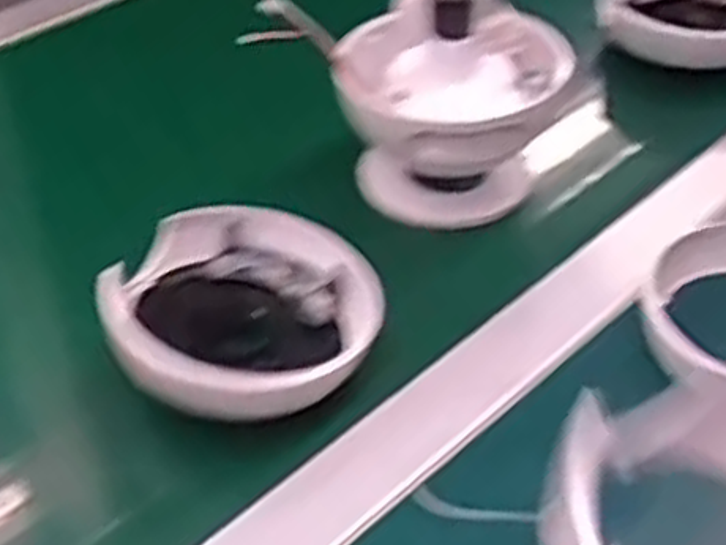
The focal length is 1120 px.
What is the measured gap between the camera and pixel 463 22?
566 millimetres

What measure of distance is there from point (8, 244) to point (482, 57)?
1.521 feet

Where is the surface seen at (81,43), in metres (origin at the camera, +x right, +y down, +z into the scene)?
(-0.211, -0.171, 0.835)

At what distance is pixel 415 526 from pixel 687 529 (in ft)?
0.345

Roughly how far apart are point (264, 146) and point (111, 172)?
0.399ft

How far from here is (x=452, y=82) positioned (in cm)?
58.7

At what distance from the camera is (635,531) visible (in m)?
0.437

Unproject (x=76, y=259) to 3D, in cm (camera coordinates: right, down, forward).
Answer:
(-22.9, -1.0, 89.0)

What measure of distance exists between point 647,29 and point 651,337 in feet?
0.895

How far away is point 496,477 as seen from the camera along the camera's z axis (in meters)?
0.456

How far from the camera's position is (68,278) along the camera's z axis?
896mm

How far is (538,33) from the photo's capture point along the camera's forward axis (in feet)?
1.943

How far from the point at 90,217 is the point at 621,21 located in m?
0.431

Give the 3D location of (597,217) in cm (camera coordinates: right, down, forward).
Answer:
(17.1, -4.0, 81.3)

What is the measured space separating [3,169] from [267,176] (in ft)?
0.656

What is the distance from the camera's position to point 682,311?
1.792ft

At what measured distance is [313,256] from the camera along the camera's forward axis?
1.732 ft

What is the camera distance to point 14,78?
82.6 cm
